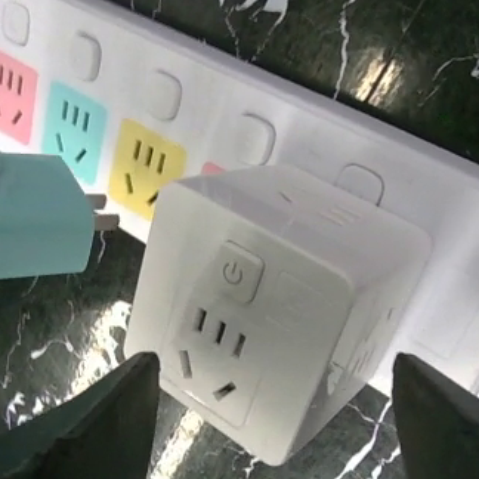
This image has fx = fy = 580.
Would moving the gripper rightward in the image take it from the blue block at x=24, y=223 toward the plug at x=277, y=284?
Yes.

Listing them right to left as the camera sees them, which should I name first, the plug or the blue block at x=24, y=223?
The plug.

